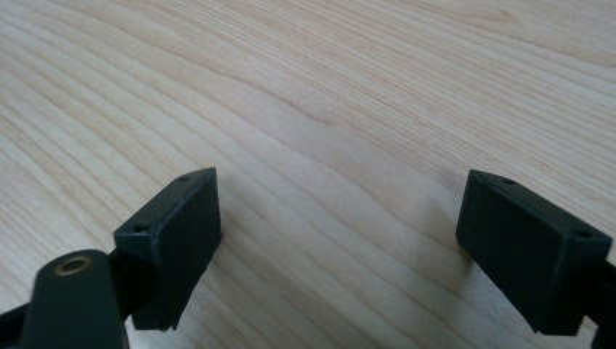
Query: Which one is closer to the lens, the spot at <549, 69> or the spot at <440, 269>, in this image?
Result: the spot at <440, 269>
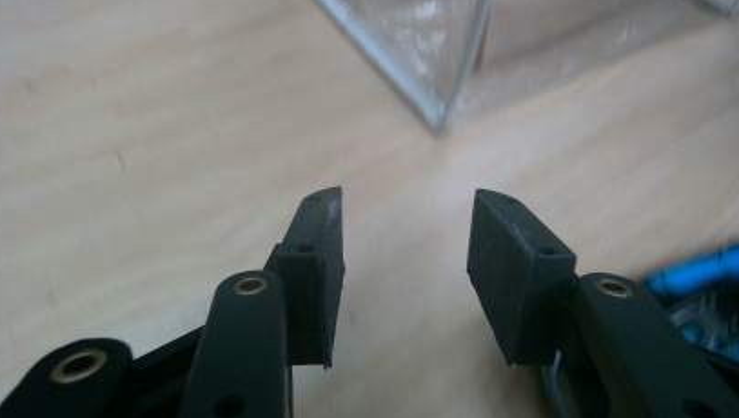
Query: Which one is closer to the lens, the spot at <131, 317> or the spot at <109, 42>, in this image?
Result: the spot at <131, 317>
